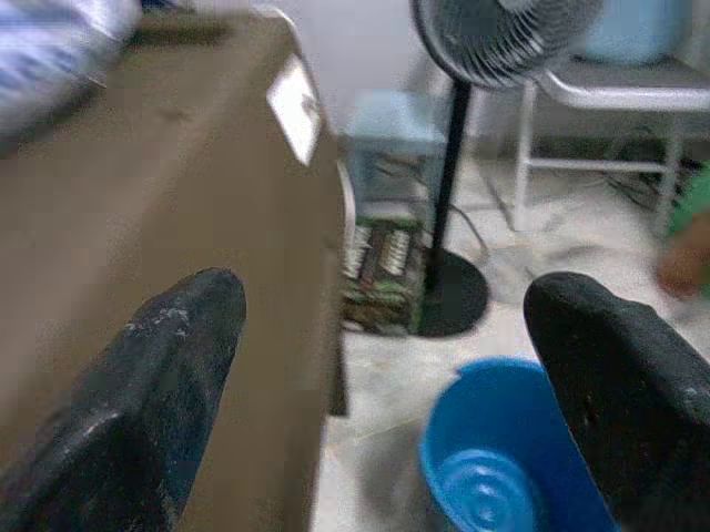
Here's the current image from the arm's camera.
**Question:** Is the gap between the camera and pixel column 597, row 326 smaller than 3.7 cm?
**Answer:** no

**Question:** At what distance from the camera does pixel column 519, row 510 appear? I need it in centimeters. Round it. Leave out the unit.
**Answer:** 74

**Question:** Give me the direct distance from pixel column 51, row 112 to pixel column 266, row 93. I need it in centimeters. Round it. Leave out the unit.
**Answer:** 12

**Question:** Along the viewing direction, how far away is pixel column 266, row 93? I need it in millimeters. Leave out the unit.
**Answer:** 292

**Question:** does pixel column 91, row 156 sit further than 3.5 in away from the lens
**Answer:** yes

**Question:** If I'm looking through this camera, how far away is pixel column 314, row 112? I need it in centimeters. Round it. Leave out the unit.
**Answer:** 38

